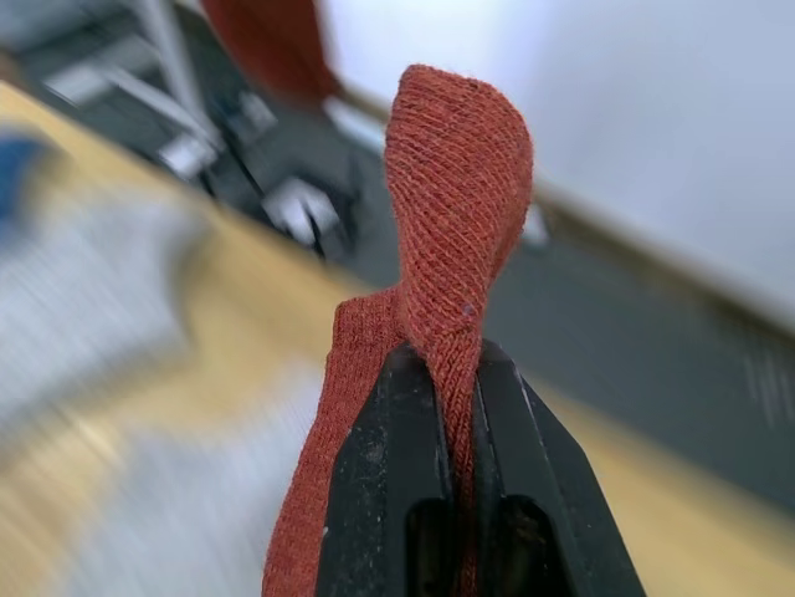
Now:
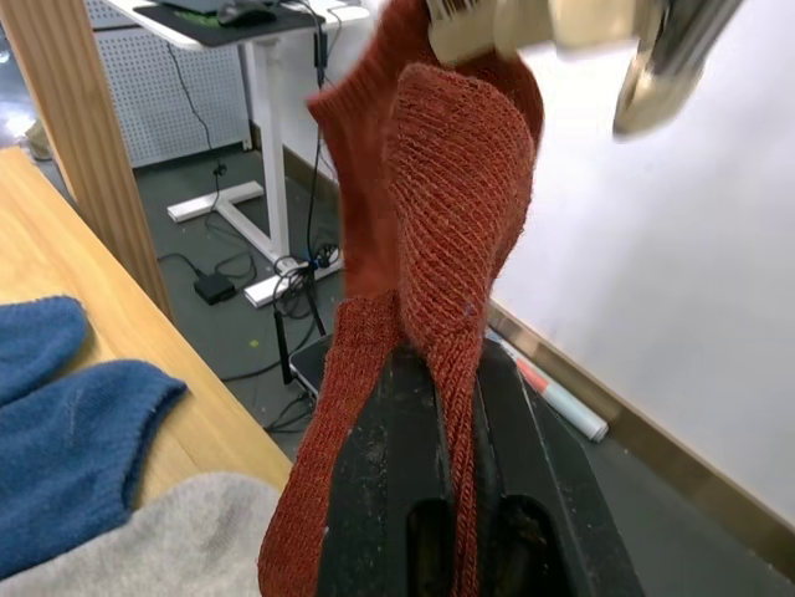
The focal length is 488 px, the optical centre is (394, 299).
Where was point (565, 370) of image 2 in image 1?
hidden
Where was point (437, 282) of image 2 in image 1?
moved
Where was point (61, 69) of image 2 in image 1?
out of view
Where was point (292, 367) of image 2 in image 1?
hidden
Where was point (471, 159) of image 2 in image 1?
moved
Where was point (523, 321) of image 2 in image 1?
hidden
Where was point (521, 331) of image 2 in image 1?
hidden
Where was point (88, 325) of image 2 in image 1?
out of view
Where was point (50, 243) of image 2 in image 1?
out of view
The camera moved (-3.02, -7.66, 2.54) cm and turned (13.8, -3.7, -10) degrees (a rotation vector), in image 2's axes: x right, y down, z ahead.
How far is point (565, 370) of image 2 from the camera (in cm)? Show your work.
Match in image 1: hidden, so can't triangulate
Depth by eye ≈ 107.0 cm
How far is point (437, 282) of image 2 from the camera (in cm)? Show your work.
Match in image 1: it moved, so can't triangulate
Depth by eye ≈ 7.6 cm
